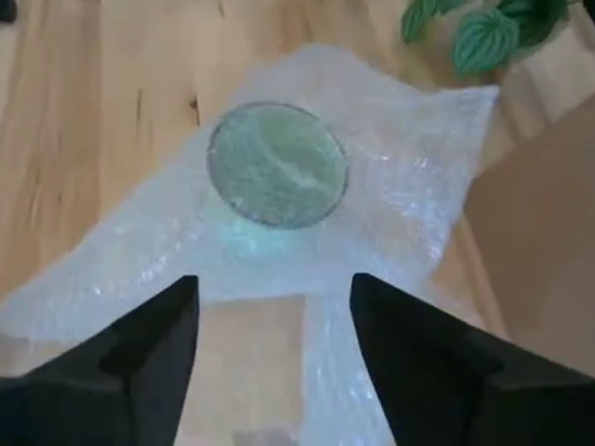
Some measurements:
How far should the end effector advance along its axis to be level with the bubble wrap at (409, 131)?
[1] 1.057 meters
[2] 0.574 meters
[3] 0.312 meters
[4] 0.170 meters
[3] 0.312 meters
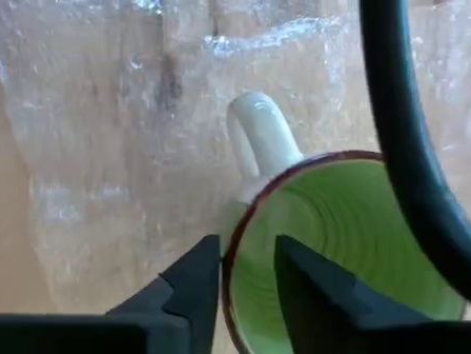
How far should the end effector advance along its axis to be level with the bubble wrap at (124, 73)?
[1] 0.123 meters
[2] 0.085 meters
[1] 0.123 meters
